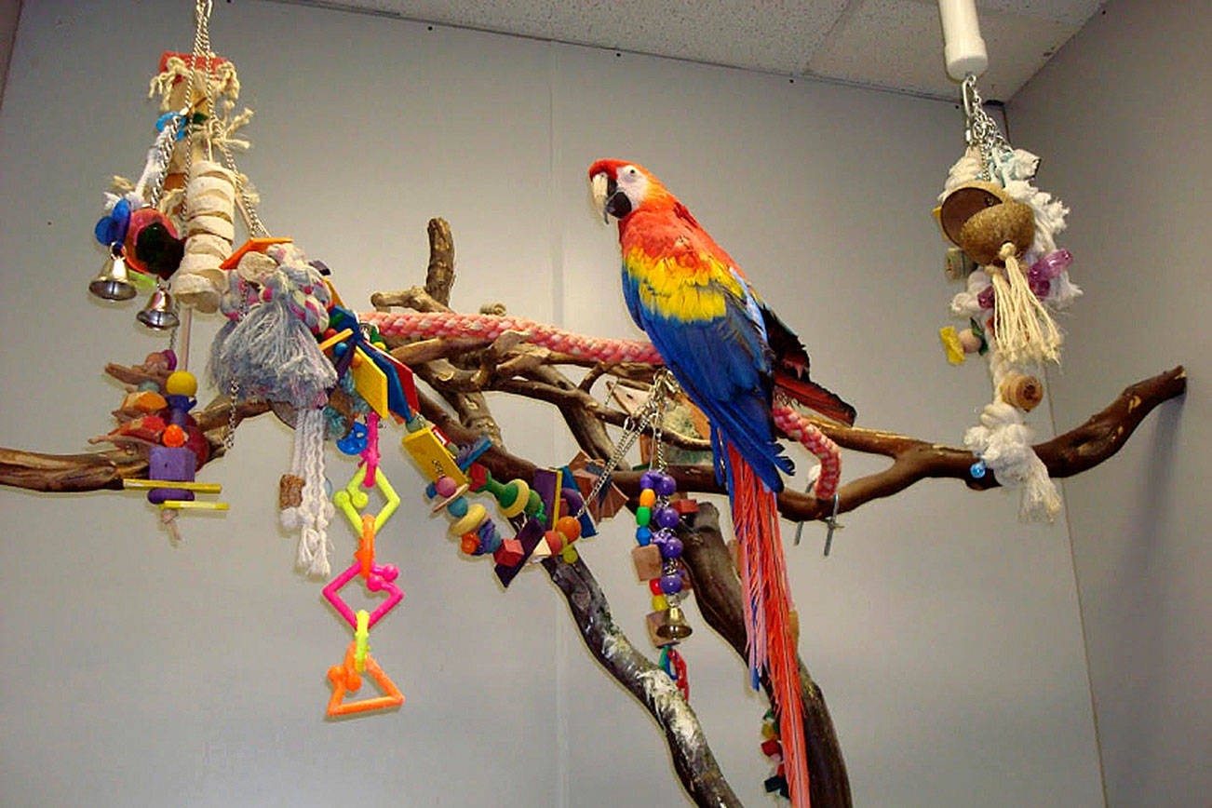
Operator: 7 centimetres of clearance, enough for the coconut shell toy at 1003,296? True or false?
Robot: false
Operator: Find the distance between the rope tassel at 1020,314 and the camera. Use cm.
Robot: 155.7 centimetres
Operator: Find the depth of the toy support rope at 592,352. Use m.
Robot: 1.492 metres
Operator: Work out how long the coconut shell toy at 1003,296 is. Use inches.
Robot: 22.0 inches
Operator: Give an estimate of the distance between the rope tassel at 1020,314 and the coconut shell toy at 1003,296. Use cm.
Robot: 3.2 centimetres
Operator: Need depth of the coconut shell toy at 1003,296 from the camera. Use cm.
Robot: 157.3 centimetres
